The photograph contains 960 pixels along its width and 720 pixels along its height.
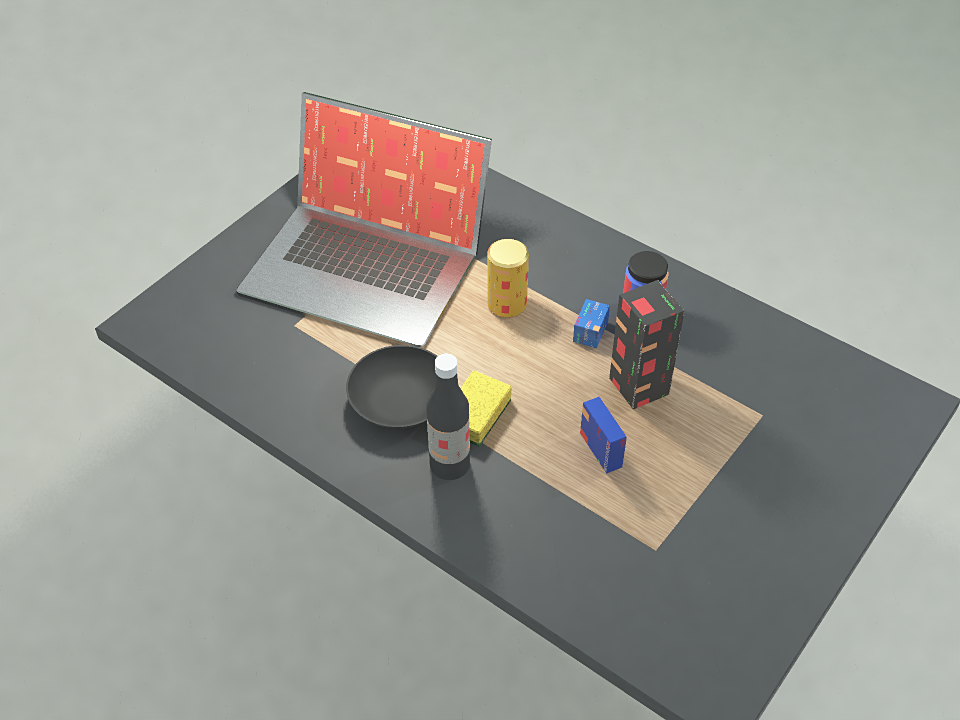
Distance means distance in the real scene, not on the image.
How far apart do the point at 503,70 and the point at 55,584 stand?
2.009 m

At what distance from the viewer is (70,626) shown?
7.900ft

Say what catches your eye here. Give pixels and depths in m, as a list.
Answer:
- bottle (448, 422): 1.659 m
- laptop (376, 222): 2.096 m

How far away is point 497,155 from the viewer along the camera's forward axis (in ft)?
11.049

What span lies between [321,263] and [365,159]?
19.3 centimetres

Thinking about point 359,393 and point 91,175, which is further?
point 91,175

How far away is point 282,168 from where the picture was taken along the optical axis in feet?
10.937

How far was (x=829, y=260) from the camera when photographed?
3088 mm

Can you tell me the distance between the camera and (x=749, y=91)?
3557 mm

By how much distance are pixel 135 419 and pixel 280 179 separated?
873 mm

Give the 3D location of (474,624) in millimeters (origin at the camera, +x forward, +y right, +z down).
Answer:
(2408, -11, 532)

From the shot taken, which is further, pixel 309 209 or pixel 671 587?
pixel 309 209

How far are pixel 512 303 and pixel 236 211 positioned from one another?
58.50 inches

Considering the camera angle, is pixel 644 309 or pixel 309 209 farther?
pixel 309 209

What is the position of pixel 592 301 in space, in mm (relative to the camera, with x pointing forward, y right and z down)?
(1943, 182, -95)

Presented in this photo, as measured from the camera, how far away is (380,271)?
2031 mm

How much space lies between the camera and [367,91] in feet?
11.691

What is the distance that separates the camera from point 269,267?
203.8cm
